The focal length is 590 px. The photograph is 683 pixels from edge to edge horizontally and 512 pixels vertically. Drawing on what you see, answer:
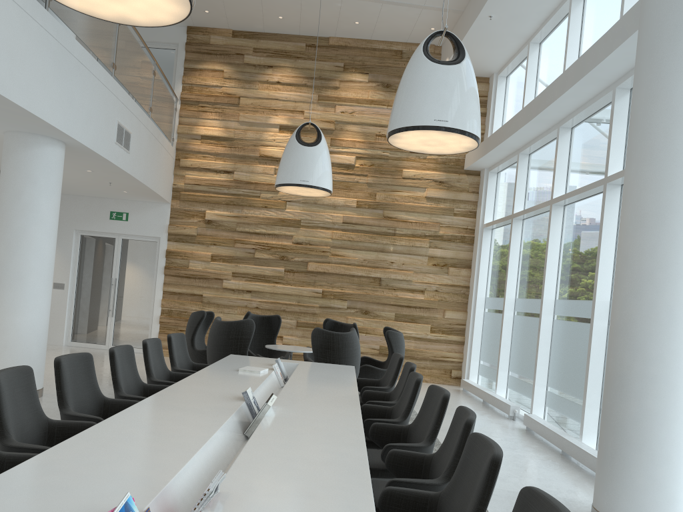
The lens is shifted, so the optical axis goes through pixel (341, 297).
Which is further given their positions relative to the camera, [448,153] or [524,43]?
[524,43]

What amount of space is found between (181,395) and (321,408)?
3.35 feet

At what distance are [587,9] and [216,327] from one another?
664 centimetres

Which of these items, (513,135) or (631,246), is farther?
(513,135)

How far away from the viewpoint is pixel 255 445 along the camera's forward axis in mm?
3132

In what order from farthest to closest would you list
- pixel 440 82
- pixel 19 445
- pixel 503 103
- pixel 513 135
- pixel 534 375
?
1. pixel 503 103
2. pixel 513 135
3. pixel 534 375
4. pixel 440 82
5. pixel 19 445

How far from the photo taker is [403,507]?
2.96 metres

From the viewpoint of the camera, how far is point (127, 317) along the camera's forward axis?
12.2m

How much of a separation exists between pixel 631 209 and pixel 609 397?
1.45 meters

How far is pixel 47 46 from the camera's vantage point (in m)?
6.10

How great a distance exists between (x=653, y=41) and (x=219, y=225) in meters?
8.92

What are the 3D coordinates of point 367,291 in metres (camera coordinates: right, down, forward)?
(0.53, -0.11, 11.81)

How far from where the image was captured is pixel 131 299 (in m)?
12.2

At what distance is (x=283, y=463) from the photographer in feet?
9.40

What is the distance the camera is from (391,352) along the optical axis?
8.66 meters

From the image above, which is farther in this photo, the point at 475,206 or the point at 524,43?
the point at 475,206

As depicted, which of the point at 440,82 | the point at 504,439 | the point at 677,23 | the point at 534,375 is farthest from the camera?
the point at 534,375

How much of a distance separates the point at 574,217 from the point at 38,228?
6732 mm

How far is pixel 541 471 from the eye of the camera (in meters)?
5.95

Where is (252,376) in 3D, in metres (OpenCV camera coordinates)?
(-0.83, 0.74, 5.54)

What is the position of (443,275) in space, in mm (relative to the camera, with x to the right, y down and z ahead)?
(2023, -437, 11764)

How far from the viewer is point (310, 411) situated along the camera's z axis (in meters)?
4.16

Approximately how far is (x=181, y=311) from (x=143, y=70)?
469cm
